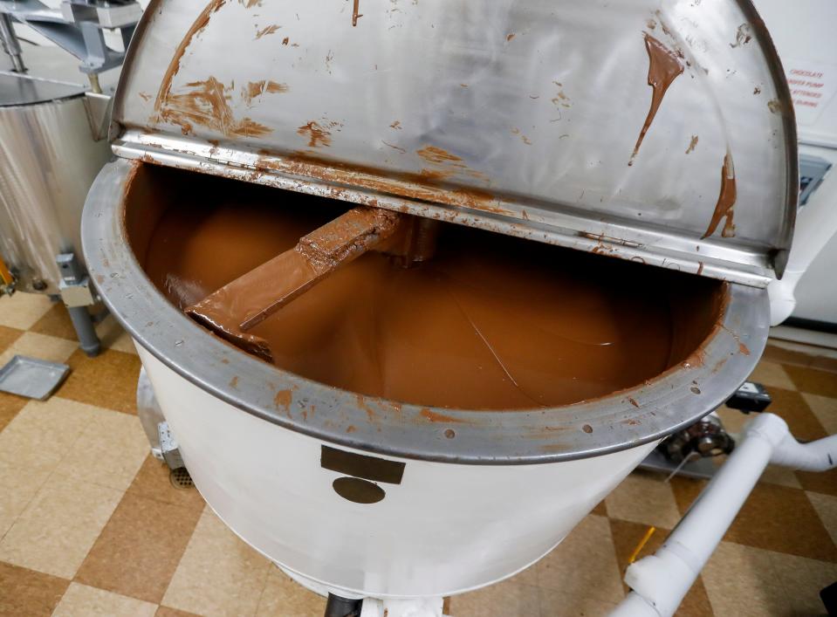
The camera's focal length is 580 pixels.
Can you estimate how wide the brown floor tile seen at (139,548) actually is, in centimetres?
30.4 cm.

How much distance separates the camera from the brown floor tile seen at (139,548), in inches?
57.9 in.

